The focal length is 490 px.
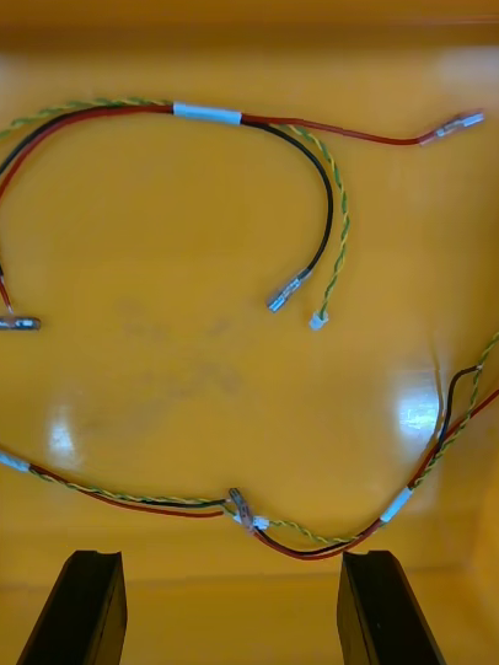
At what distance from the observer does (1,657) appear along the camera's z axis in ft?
0.772

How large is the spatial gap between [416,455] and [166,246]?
0.158 m

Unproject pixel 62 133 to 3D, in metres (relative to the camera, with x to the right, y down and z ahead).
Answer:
(-0.065, -0.069, 0.165)

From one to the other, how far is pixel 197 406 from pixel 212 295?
5.4cm

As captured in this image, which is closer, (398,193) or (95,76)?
(95,76)

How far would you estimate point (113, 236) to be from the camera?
7.17 inches

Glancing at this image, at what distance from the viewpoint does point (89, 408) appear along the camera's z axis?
0.215 m

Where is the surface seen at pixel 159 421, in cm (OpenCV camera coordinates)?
(-4.1, 4.0, 22.0)

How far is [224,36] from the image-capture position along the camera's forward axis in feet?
0.512

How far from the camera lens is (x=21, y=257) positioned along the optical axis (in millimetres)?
182

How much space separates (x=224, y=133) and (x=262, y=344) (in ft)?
0.280

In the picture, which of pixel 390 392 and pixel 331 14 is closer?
pixel 331 14

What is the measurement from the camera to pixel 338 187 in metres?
0.181

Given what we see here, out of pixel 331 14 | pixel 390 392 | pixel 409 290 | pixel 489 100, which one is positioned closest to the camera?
pixel 331 14

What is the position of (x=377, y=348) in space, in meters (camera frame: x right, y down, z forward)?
(0.056, 0.007, 0.213)

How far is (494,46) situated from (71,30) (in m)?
0.140

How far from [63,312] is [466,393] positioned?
183 mm

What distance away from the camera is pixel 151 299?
19.4cm

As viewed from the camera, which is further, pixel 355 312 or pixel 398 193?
pixel 355 312

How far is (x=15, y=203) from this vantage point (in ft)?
0.570

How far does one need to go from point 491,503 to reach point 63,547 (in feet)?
0.740

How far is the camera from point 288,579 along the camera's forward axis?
272 mm

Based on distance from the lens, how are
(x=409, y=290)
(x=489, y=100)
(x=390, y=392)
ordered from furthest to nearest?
(x=390, y=392), (x=409, y=290), (x=489, y=100)
